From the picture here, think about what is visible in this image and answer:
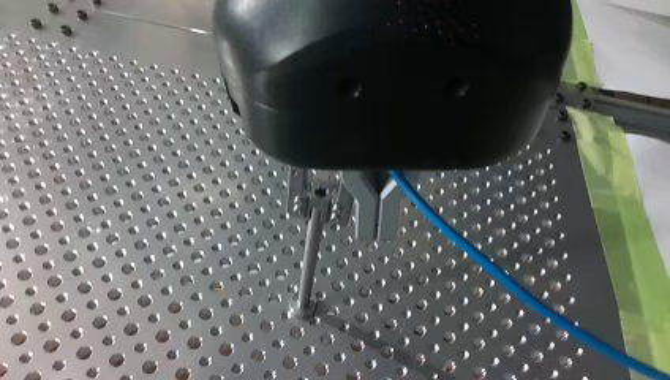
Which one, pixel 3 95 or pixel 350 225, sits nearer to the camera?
pixel 350 225

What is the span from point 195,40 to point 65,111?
148 mm

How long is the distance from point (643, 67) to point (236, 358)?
564mm

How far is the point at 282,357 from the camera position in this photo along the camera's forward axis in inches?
11.82

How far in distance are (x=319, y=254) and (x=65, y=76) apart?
288 millimetres

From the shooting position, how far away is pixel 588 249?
386 mm

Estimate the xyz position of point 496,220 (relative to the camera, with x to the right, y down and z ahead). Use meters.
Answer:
(0.127, 0.013, 0.392)

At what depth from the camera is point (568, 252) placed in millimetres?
381

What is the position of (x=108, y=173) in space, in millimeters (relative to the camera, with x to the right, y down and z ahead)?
(-179, -24, 371)

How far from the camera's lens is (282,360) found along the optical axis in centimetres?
29.9

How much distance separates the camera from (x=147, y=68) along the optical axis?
0.452 meters

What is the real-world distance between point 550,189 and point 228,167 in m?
0.278

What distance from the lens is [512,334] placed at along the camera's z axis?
0.331 m

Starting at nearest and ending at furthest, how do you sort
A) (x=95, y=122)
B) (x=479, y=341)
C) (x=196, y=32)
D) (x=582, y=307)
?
(x=479, y=341), (x=582, y=307), (x=95, y=122), (x=196, y=32)

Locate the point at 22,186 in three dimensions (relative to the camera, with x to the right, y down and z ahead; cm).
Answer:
(-23.3, -1.4, 35.4)

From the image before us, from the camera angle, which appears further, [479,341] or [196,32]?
[196,32]

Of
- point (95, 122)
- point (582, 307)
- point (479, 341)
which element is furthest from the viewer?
point (95, 122)

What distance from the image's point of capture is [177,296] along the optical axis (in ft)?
1.038

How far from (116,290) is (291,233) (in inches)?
4.88

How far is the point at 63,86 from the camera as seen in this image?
16.69 inches

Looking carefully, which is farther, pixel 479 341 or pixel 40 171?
pixel 40 171

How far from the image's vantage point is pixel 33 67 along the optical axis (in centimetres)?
43.4
